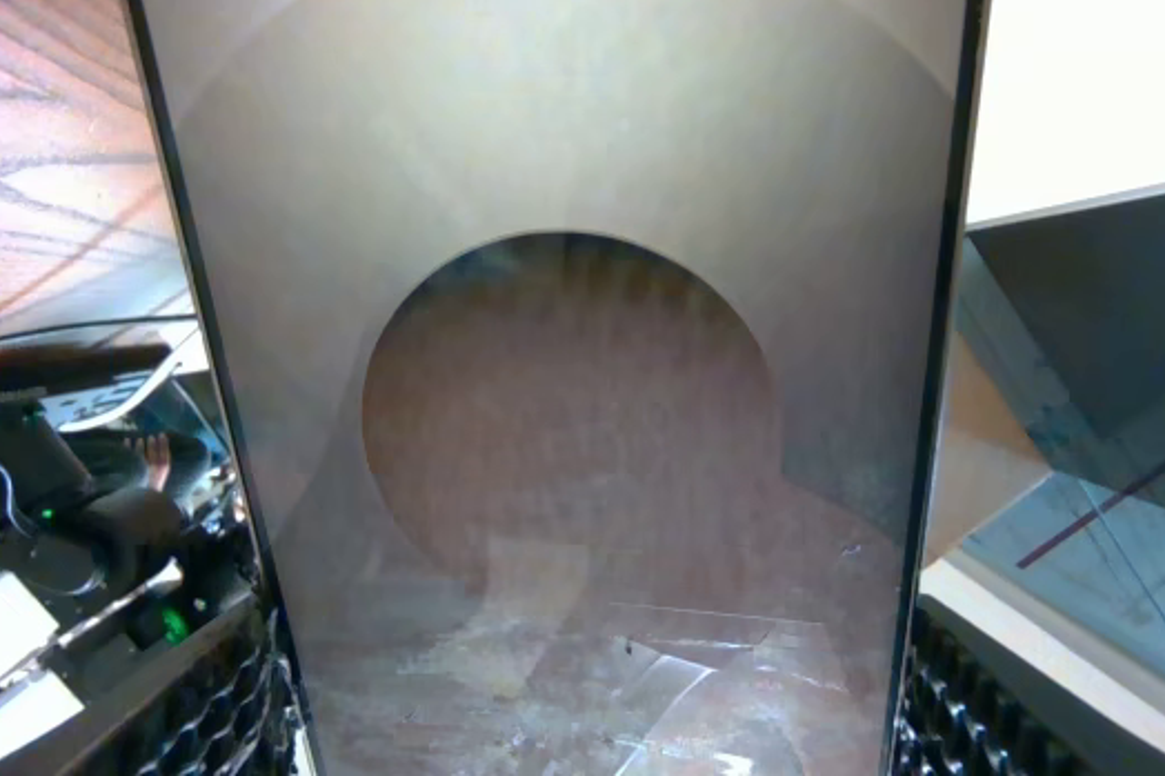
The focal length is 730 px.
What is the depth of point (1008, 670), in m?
0.081
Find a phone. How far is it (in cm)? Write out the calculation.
Pixel: (570, 196)
Edges: (216, 374), (939, 374)
Apparent size = 939 − 216 = 723 px
True size ≈ 8.7 cm
Depth = focal length × true size ÷ apparent size = 730 × 8.7 ÷ 723 = 8.8 cm
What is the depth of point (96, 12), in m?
0.250
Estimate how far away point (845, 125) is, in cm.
7.7
